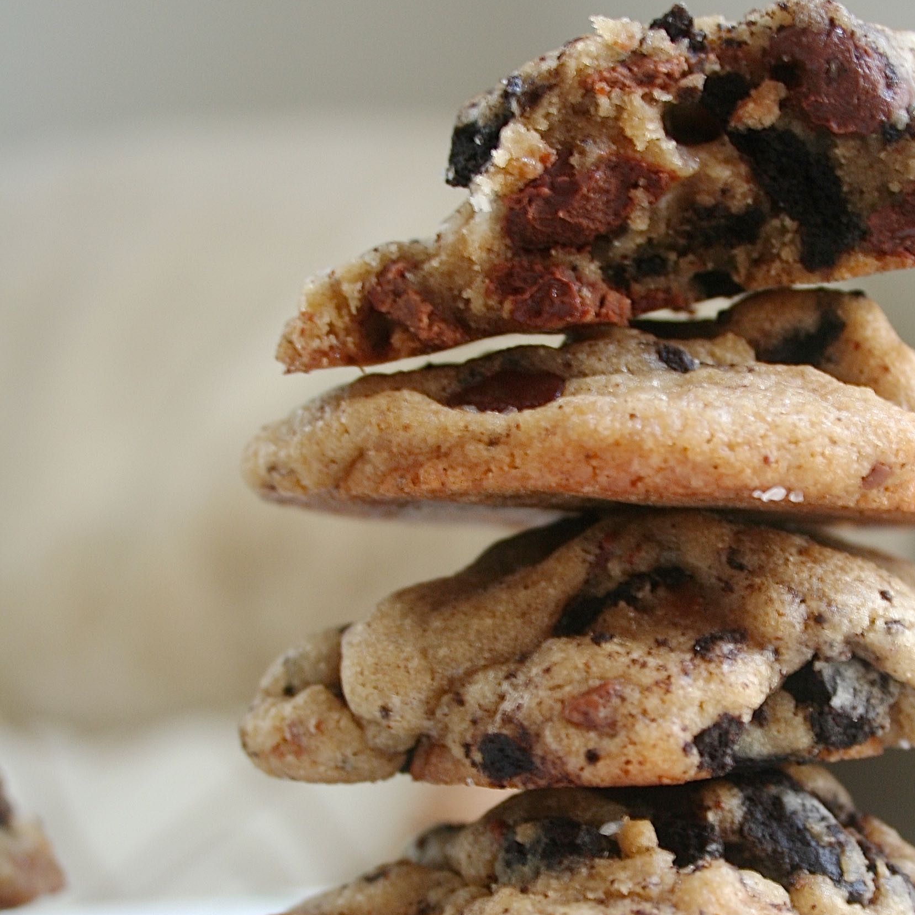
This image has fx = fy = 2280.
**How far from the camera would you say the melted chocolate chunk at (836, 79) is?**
about 21cm

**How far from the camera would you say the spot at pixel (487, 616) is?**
about 22cm

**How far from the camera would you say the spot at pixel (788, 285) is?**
about 22cm

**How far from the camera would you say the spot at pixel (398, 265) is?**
about 21cm

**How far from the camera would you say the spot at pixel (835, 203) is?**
about 22cm

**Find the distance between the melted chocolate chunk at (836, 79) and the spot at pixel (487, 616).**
about 6cm

